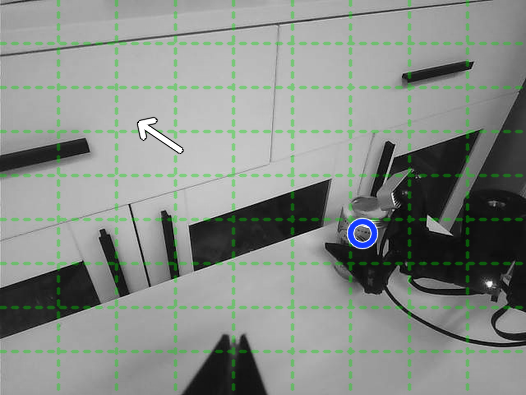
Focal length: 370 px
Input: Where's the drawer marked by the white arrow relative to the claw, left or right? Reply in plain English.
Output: Left.
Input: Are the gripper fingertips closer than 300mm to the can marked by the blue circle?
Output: No.
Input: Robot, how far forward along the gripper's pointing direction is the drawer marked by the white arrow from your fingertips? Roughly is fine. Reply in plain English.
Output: 329mm more.
